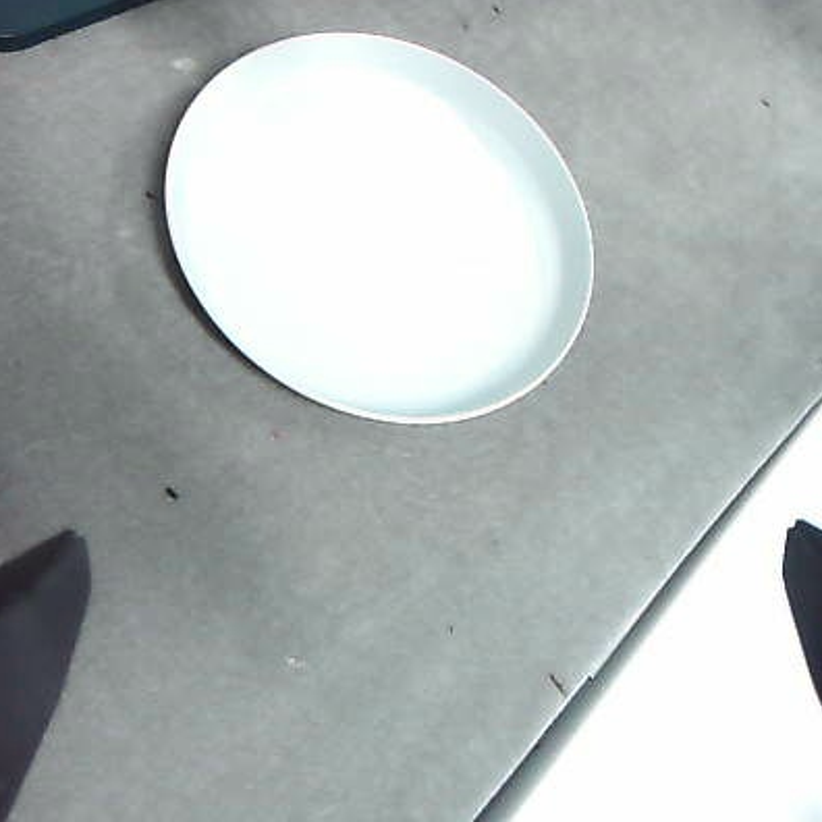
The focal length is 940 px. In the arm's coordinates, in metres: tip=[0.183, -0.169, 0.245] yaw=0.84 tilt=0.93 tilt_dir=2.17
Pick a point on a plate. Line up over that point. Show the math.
Plate: pixel (380, 225)
Spot straight below the gripper: (243, 753)
Offset right in the image ~ 0.038 m
Offset up in the image ~ 0.210 m
Image right, in the arm's axes = (cos(yaw), sin(yaw)) = (cos(0.84), sin(0.84)) = (0.667, 0.745)
Image up, in the arm's axes = (-sin(yaw), cos(yaw)) = (-0.745, 0.667)
Move = offset right * image right + offset up * image up = 0.038 * (0.667, 0.745) + 0.210 * (-0.745, 0.667) = (-0.131, 0.168) m
Goal = tip + move = (0.183, -0.169) + (-0.131, 0.168) = (0.052, -0.001) m
Distance to move = sqrt((-0.131)**2 + 0.168**2) = 0.213 m
Lined up before moving (within 0.02 m)? 0.213 >= 0.02, so no
